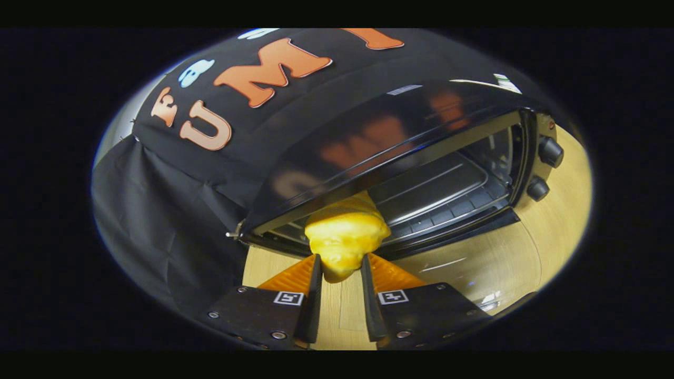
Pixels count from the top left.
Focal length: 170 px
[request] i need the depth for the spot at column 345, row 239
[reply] About 13.8 centimetres
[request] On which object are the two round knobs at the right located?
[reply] On the oven
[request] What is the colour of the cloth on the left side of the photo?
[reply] The cloth is black.
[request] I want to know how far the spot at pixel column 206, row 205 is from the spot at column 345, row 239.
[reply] About 104.6 centimetres
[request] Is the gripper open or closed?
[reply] The gripper is partly open, with a visible gap between its two fingers.
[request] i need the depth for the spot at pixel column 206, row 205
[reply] About 79.7 centimetres
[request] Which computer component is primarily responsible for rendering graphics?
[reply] The graphics processing unit (GPU)
